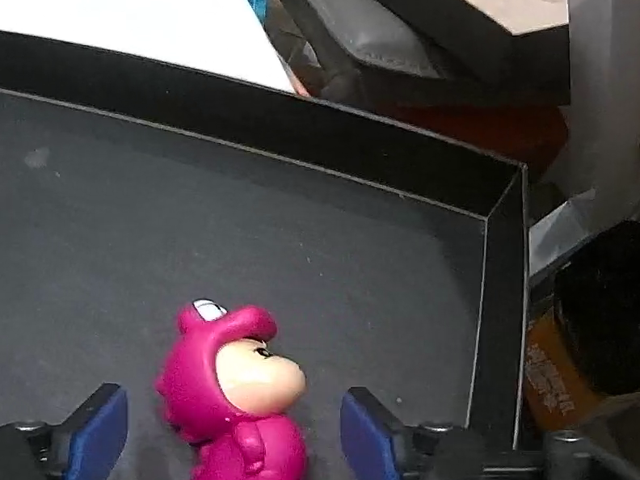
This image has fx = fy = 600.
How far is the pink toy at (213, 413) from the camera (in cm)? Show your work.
Actual span ≈ 3.1 cm
Edges: (167, 418), (289, 406)
Span in pixels = √((289 − 167)² + (418 − 406)²) = 123 px
Distance from the camera = focal length × actual span ÷ span in pixels = 600 × 3.1 ÷ 123 = 15.1 cm
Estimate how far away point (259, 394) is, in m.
0.140
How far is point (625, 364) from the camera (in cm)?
46.0
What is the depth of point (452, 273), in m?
0.220
